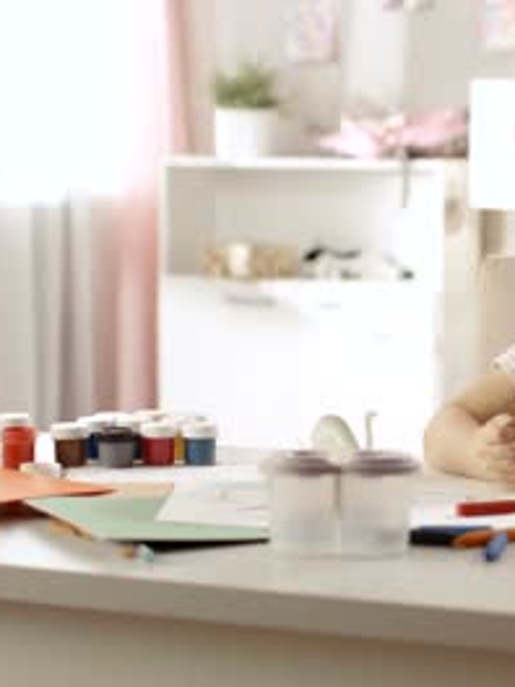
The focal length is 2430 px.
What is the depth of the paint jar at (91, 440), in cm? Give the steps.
Endpoints: (85, 416), (96, 461)
True span: about 5.1 cm
Span in the image = sqrt((96 - 85)^2 + (461 - 416)^2) = 46 px
Depth = focal length * true span / span in the image = 2430 * 5.1 / 46 = 269.4 cm
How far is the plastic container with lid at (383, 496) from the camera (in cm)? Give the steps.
Endpoints: (378, 450), (378, 555)
True span: about 9.4 cm
Span in the image = 555 - 450 = 105 px
Depth = focal length * true span / span in the image = 2430 * 9.4 / 105 = 217.5 cm
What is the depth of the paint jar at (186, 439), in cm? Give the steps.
Endpoints: (190, 414), (190, 465)
True span: about 5.8 cm
Span in the image = 465 - 414 = 51 px
Depth = focal length * true span / span in the image = 2430 * 5.8 / 51 = 276.4 cm
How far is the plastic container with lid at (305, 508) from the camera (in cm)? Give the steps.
Endpoints: (300, 449), (301, 554)
True span: about 9.4 cm
Span in the image = sqrt((301 - 300)^2 + (554 - 449)^2) = 105 px
Depth = focal length * true span / span in the image = 2430 * 9.4 / 105 = 217.5 cm
